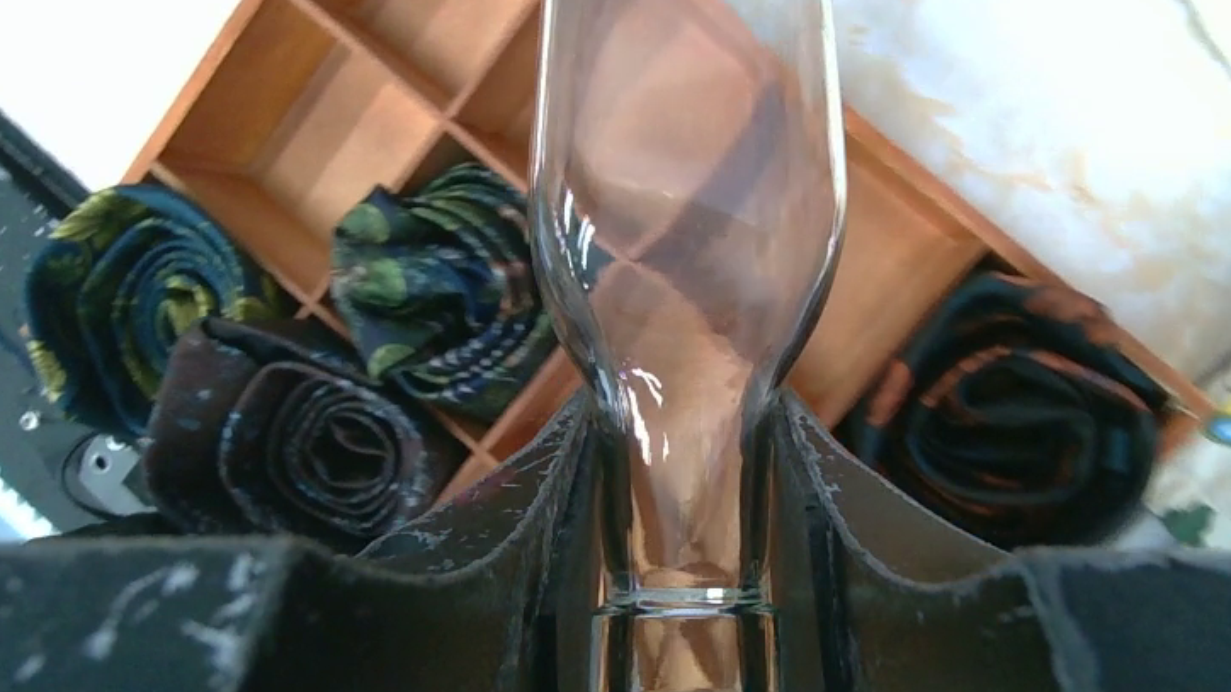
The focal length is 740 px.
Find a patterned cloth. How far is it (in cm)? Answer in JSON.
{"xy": [141, 269], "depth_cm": 28.1}
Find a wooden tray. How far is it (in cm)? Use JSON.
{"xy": [298, 114], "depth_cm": 31.1}
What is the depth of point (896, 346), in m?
0.230
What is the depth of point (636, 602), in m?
0.110
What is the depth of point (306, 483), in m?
0.271
